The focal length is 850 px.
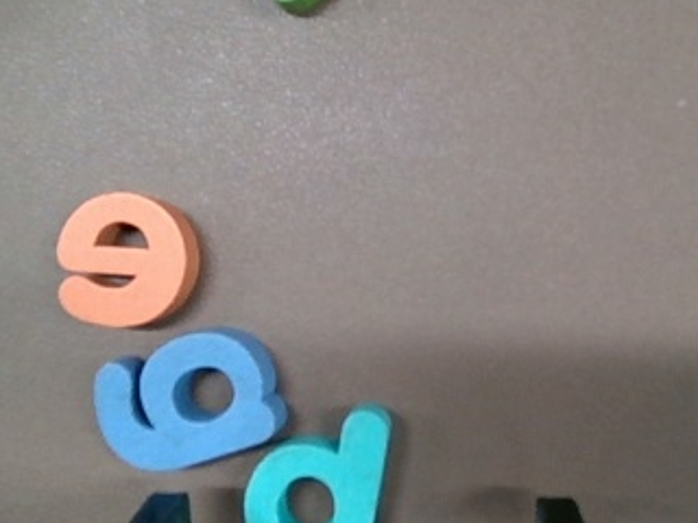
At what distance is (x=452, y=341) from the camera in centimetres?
16.2

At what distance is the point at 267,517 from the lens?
0.160 meters

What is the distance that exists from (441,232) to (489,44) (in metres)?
0.037

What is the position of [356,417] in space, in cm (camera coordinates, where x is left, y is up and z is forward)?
(-0.2, -2.9, 15.7)

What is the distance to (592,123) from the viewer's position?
15.7cm

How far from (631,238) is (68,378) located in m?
0.114

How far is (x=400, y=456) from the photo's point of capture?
0.537 feet

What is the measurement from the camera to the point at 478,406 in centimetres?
16.1

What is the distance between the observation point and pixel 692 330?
0.507 ft

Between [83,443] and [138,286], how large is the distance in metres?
0.036

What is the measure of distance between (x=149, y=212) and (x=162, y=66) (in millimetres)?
31

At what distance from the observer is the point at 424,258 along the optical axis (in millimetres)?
163

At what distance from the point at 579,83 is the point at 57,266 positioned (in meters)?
0.109

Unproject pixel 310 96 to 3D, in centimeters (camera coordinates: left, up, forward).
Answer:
(0.7, 3.2, 16.6)

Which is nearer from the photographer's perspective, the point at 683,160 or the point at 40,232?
the point at 683,160

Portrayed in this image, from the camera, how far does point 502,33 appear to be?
0.523 ft

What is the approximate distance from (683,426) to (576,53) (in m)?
0.074

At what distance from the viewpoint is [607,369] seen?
0.157 metres

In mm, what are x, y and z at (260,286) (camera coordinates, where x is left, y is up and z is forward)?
(17, -5, 168)
